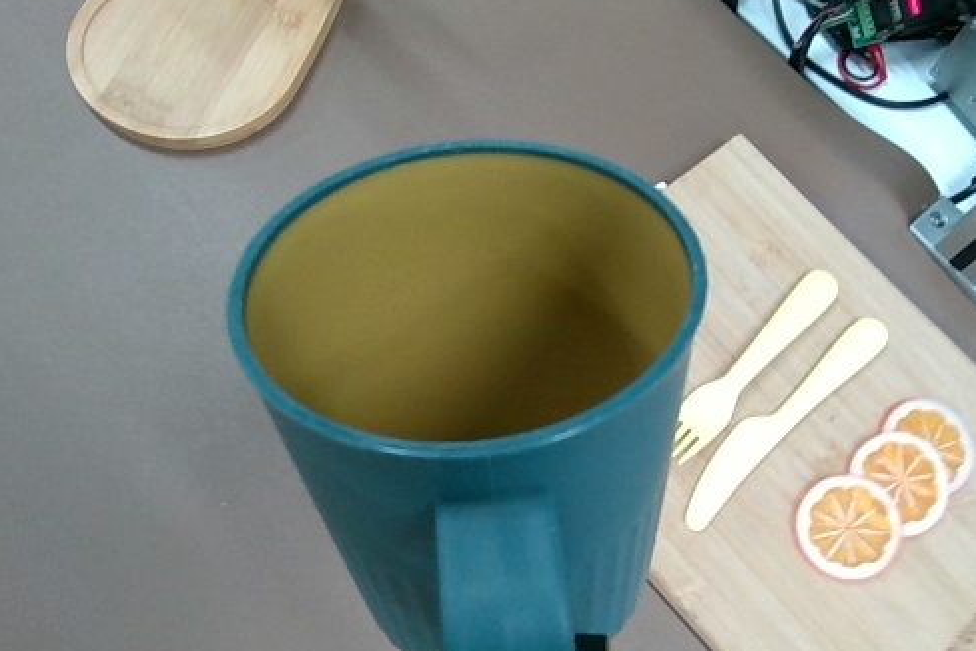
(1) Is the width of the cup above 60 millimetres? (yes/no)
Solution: yes
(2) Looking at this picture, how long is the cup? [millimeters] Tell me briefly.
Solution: Around 109 millimetres long.
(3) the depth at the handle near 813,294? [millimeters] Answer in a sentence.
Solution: I'd estimate 463 millimetres.
